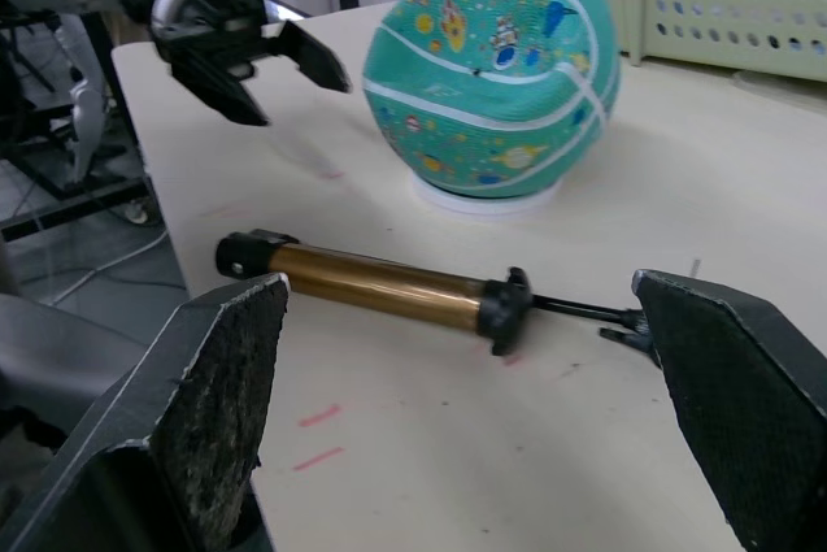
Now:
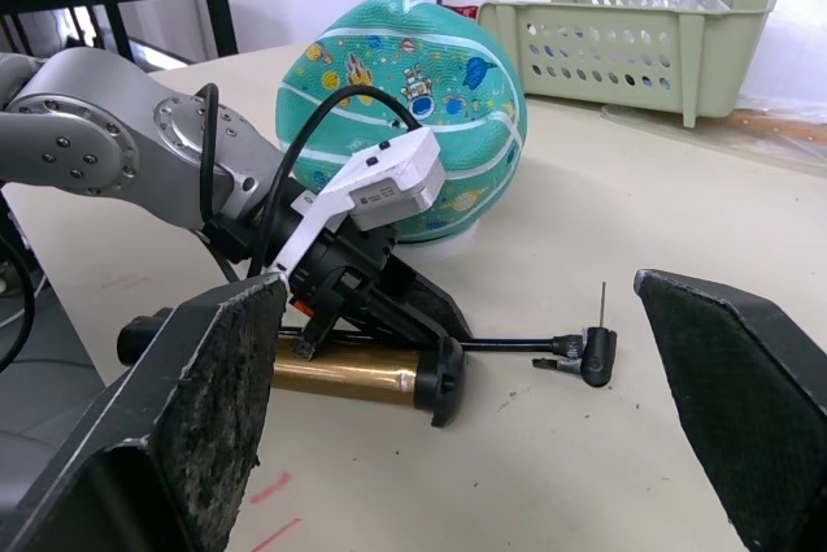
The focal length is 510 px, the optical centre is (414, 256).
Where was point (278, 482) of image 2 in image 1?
[327, 412]
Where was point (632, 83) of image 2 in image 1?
[776, 46]
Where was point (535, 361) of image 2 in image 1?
[602, 331]
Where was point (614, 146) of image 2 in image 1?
[741, 117]
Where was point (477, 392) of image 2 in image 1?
[534, 355]
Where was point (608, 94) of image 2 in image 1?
[744, 58]
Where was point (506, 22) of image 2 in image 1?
out of view
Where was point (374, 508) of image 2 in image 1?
[410, 447]
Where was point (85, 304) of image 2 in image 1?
[185, 228]
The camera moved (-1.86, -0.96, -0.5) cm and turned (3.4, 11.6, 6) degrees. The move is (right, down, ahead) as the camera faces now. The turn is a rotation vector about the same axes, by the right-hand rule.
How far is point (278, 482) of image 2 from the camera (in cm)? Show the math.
Match in image 1: (327, 412)
Lens distortion: small
With the camera's turn undone = (327, 412) rotated by (-3.4, -11.6, -6) degrees = (233, 470)
Shift in x = 233 - 278 = -45 px
Pixels from centre = 233 - 414 = -181 px
Depth = (focal length * move right - pixels from centre * move ahead) / shift = (510 * (-1.86) - (-181) * (-0.5)) / (-45) = (-948.6 - 90.5) / (-45) = -1039.1 / (-45) = 23.1 cm
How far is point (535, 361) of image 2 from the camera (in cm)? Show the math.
Match in image 1: (602, 331)
Lens distortion: small
With the camera's turn undone = (602, 331) rotated by (-3.4, -11.6, -6) degrees = (501, 343)
Shift in x = 501 - 535 = -34 px
Pixels from centre = 501 - 414 = 87 px
Depth = (focal length * move right - pixels from centre * move ahead) / shift = (510 * (-1.86) - 87 * (-0.5)) / (-34) = (-948.6 - (-43.5)) / (-34) = -905.1 / (-34) = 26.6 cm
